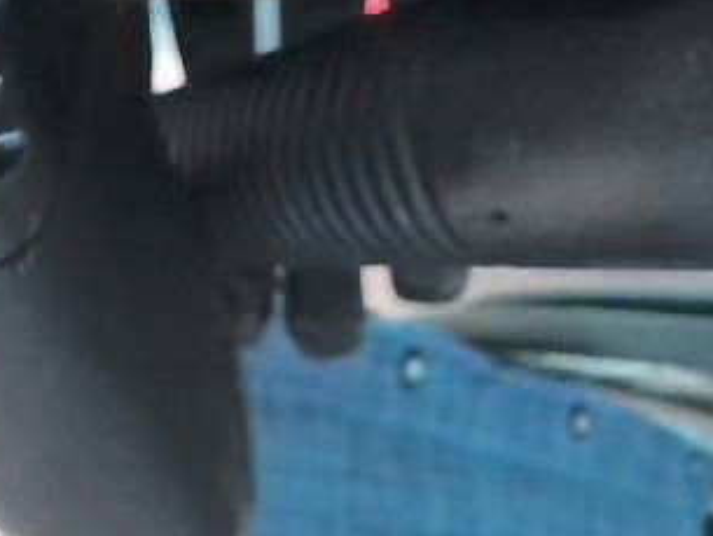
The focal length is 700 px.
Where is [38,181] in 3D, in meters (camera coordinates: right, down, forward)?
(-0.025, -0.007, 0.052)

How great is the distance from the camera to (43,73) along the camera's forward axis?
0.05 metres

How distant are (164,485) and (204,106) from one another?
42 mm

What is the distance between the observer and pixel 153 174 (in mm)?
65

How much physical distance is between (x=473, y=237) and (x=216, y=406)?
0.110 feet

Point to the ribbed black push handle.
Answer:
[534, 146]

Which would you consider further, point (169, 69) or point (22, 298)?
point (169, 69)

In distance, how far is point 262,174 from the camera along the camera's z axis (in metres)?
0.07

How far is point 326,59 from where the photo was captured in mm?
70

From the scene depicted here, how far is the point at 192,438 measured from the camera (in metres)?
0.08

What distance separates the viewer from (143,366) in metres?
0.07

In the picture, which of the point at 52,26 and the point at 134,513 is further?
the point at 134,513

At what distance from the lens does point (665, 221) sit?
67 millimetres

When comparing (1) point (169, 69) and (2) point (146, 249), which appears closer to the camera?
(2) point (146, 249)

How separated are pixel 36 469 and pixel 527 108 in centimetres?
6.0

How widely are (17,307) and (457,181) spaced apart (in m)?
0.04

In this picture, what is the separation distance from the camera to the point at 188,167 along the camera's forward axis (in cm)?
7.4

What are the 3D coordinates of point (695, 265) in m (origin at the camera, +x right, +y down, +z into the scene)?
(0.032, -0.001, 0.075)
